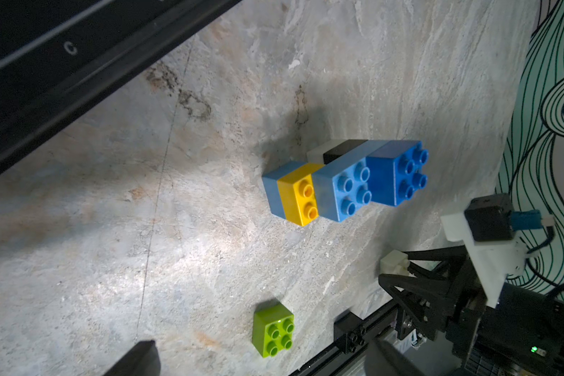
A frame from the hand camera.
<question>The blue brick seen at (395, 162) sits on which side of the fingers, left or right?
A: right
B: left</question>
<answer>A</answer>
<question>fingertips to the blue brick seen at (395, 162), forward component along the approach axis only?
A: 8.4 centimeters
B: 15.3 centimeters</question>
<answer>A</answer>
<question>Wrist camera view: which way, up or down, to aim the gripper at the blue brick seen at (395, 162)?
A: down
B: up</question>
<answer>B</answer>
